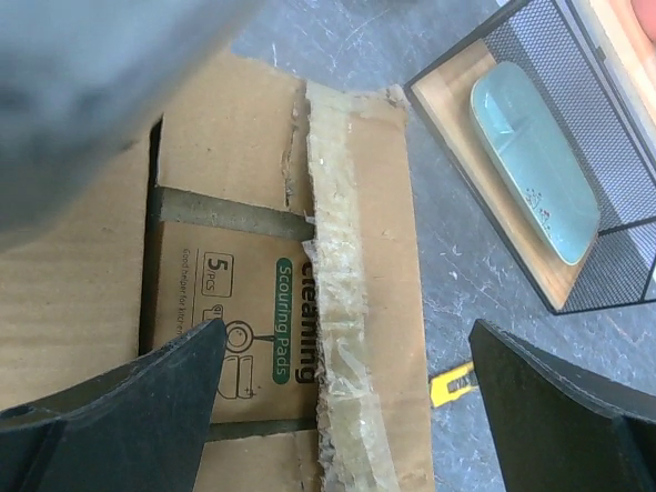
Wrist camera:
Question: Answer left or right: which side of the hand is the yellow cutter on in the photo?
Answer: right

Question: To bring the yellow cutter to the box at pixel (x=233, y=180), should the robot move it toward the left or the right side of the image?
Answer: left

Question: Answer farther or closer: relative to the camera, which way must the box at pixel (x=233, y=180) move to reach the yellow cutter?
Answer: farther

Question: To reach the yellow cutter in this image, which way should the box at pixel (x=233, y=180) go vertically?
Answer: down

